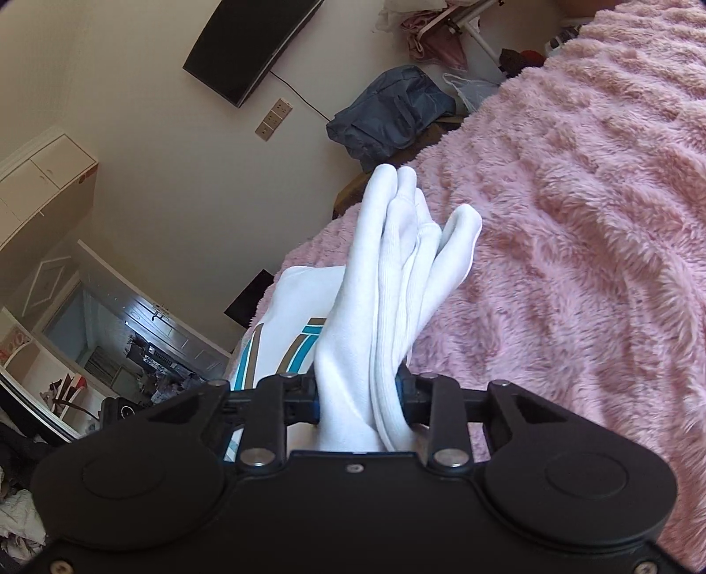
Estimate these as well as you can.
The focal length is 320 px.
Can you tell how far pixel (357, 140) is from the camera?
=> 133.3 centimeters.
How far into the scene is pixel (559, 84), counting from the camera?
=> 39.9 centimeters.
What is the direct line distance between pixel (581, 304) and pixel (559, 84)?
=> 43.2 centimeters.
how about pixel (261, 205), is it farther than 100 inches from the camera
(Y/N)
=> N.
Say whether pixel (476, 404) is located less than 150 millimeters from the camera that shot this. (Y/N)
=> Y.
